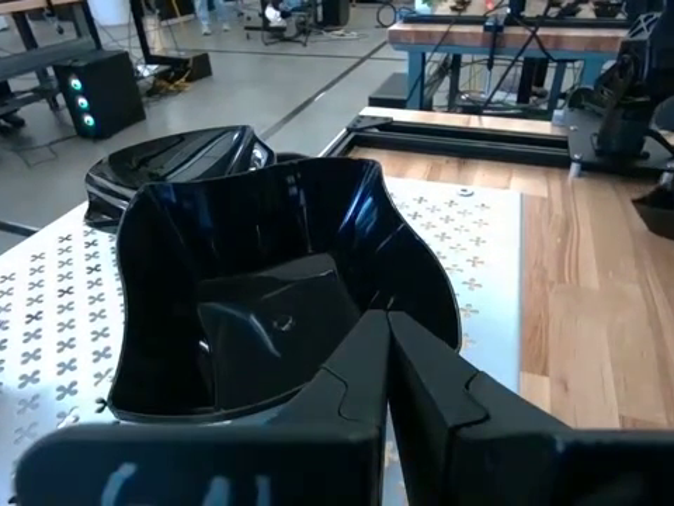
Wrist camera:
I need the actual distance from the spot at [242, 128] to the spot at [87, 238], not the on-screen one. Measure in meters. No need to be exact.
0.10

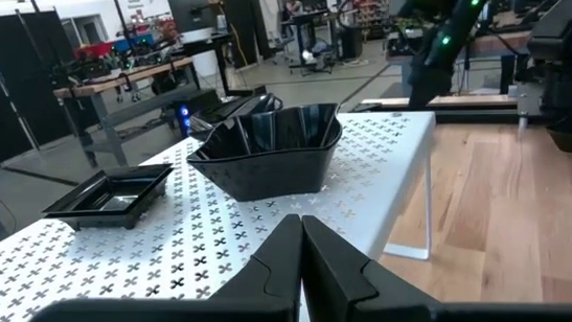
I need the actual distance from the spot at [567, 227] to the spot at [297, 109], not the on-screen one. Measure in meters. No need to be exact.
0.33

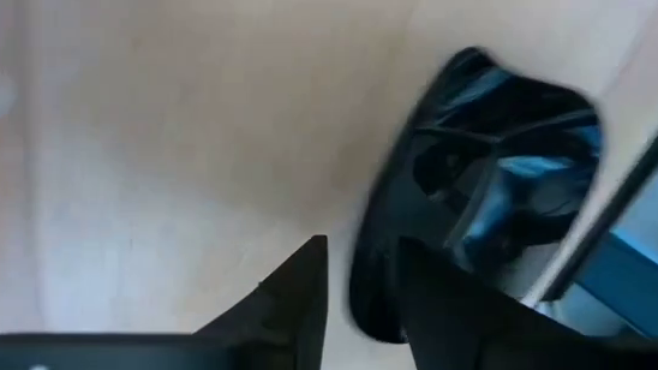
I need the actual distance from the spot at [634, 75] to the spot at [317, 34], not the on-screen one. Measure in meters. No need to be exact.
0.12

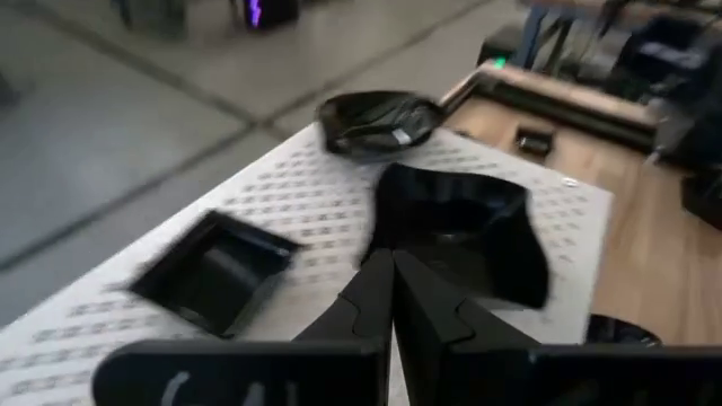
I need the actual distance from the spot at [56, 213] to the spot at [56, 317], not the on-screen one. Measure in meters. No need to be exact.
1.86

